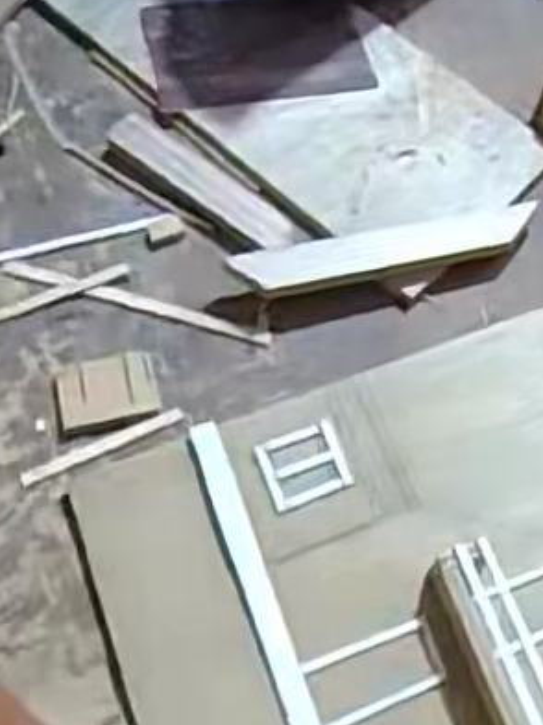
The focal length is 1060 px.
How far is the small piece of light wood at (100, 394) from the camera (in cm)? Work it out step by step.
Opposite edges: (54, 407), (157, 382)
Real size ≈ 6.3 cm
Apparent size = √((157 - 54)² + (407 - 382)²) = 106 px
Depth = focal length · real size / apparent size = 1060 · 6.3 / 106 = 63.0 cm
